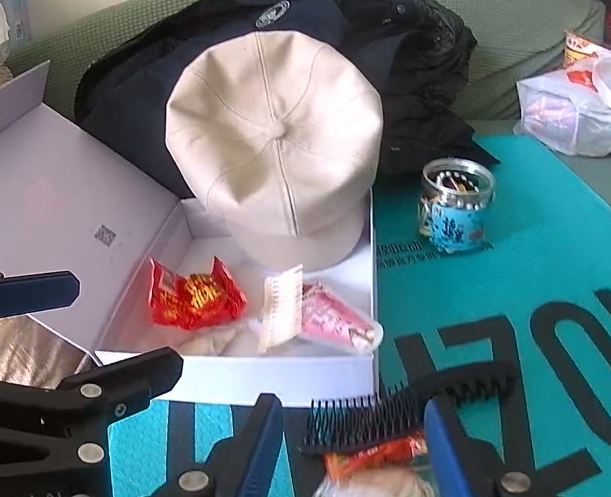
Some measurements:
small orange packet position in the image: (372, 455)
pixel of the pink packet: (336, 318)
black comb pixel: (408, 408)
